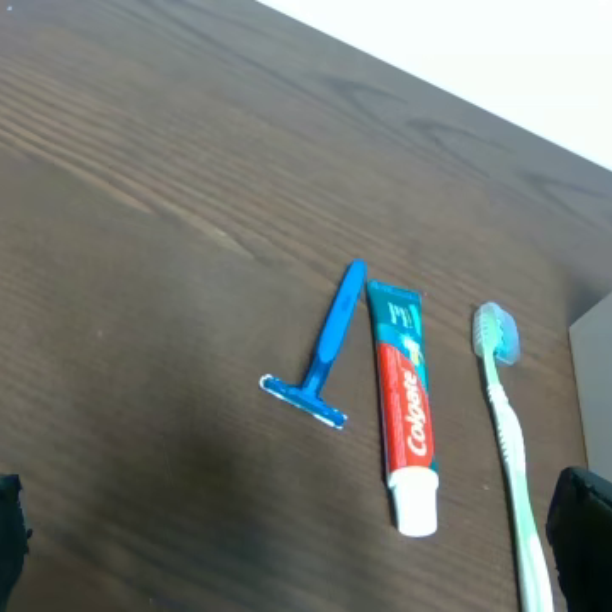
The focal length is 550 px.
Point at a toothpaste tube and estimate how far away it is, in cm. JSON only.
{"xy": [395, 303], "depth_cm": 31.9}
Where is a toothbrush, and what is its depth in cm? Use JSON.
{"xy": [497, 342], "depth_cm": 32.2}
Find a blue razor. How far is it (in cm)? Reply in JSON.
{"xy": [300, 396], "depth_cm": 26.1}
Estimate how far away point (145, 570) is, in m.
0.198
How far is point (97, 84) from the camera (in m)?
0.372
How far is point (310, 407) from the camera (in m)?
0.261
